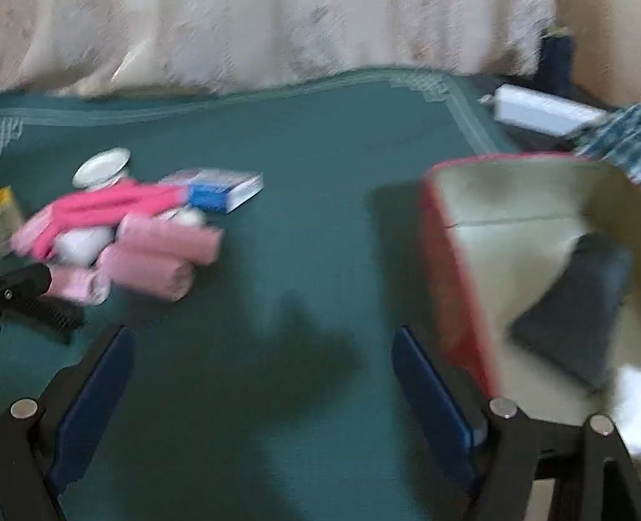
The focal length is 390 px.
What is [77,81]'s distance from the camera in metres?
0.460

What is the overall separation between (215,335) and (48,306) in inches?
5.19

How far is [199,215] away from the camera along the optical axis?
28.9cm

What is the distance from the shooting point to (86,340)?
0.233 m

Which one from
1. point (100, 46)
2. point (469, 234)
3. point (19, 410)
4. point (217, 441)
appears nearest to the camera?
point (19, 410)

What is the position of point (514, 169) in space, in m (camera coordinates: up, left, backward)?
(0.061, -0.141, -0.248)

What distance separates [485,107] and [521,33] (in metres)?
0.193

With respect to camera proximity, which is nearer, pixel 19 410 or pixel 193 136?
pixel 19 410

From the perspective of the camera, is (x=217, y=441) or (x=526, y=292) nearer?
(x=217, y=441)

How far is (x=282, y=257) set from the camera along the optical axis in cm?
27.8

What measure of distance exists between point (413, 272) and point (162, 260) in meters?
0.169

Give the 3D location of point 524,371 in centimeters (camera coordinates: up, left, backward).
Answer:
(-6.5, -11.8, -19.5)

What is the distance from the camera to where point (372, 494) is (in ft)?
0.532

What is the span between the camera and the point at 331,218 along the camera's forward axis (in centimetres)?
30.4

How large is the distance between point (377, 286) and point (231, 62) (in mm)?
383

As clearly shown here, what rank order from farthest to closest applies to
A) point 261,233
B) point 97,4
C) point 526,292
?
1. point 97,4
2. point 261,233
3. point 526,292

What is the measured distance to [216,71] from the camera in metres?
0.469

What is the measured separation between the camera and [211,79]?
0.478m

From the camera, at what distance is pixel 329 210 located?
31.1cm

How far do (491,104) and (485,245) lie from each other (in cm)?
24.3

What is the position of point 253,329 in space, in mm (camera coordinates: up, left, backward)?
(-44, 41, -236)

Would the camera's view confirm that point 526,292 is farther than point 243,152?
No

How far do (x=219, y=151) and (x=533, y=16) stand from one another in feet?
1.636
